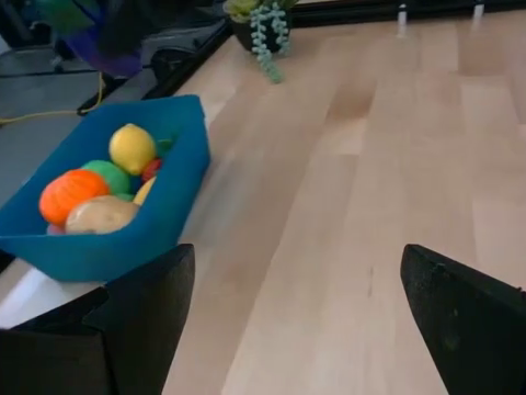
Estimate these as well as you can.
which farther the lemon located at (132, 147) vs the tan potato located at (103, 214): the lemon
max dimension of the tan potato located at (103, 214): 5 cm
